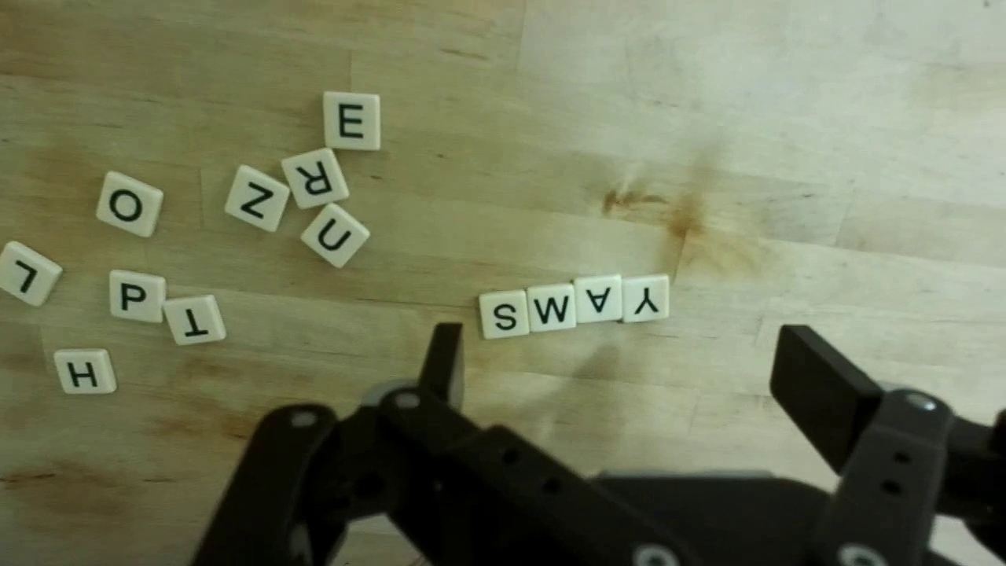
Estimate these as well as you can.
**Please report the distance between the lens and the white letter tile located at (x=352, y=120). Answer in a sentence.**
That's 7.8 inches.

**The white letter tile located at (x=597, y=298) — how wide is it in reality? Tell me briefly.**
0.7 inches or so.

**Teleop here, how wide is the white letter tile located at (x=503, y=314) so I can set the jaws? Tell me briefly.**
Looks like 0.7 inches.

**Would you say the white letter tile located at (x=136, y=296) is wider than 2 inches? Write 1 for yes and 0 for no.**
0

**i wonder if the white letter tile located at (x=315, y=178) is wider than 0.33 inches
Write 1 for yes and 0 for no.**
1

